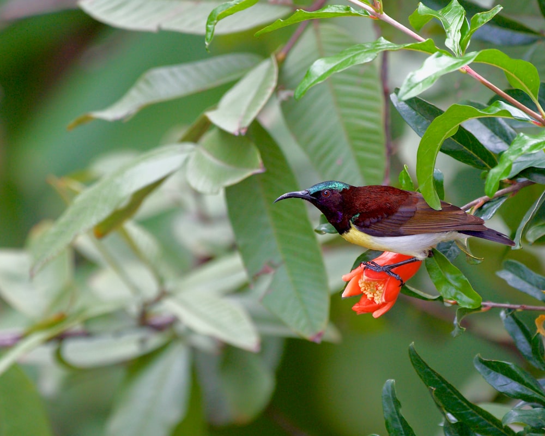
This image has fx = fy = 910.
- The red flower closer than 77 centimetres to the lens? True or false?
- True.
- Now find how far the green leaf at (279, 241) is from the point at (501, 134). [cm]
- 11.9 centimetres.
- Depth reading at the bird, in cm?
- 37.1 centimetres.
- How far does the camera sit from the green leaf at (279, 241), in cm?
- 43.3 centimetres.
- How far is the point at (149, 18) located from the red flower at (378, 284), in cm?
- 19.4 centimetres.
- How far into the scene is the point at (374, 249), counting from the camera, in cm?
- 37.4 centimetres.
- what is distance of the point at (501, 134) to the camera
[cm]
- 36.7 centimetres.
